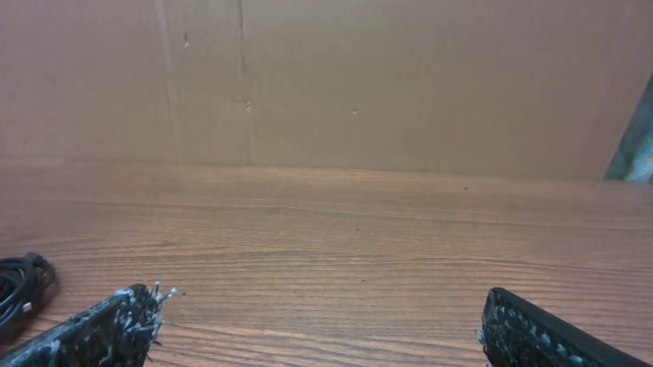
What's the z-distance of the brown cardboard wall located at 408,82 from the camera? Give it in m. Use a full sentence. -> Looking through the camera, the brown cardboard wall located at 408,82 is about 0.558 m away.
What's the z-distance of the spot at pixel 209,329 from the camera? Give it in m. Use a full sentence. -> Looking through the camera, the spot at pixel 209,329 is about 0.301 m away.
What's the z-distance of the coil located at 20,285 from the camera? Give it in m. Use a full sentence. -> Looking through the camera, the coil located at 20,285 is about 0.312 m away.
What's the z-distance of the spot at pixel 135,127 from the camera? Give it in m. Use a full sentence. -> Looking through the camera, the spot at pixel 135,127 is about 0.627 m away.
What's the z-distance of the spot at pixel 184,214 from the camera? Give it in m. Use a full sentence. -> Looking through the camera, the spot at pixel 184,214 is about 0.477 m away.
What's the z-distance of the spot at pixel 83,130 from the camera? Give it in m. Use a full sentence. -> Looking through the camera, the spot at pixel 83,130 is about 0.637 m away.
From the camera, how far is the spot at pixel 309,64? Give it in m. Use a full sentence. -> Along the camera's viewing axis, the spot at pixel 309,64 is 0.559 m out.
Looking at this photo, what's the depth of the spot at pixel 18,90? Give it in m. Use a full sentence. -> From where the picture was taken, the spot at pixel 18,90 is about 0.611 m away.
